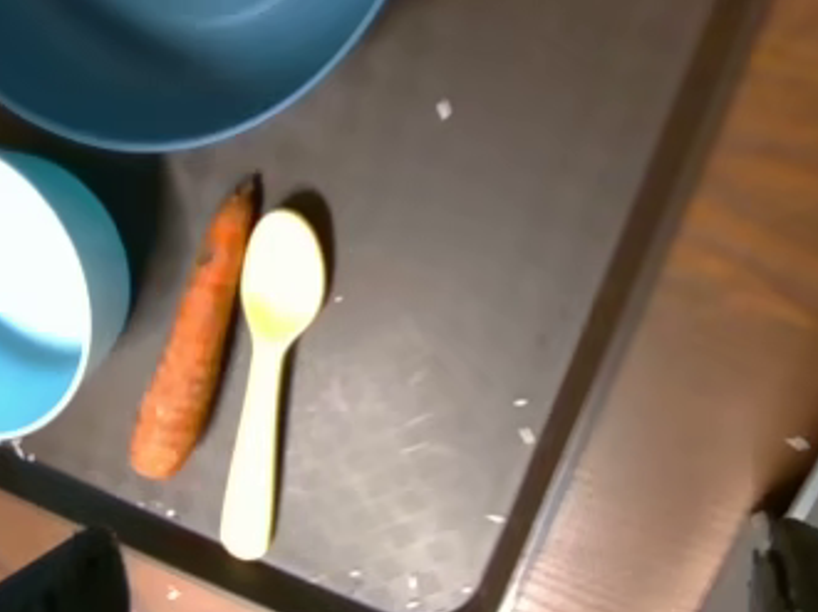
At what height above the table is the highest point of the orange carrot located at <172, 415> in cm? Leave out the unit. 2.8
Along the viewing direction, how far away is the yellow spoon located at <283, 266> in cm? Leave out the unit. 31.0
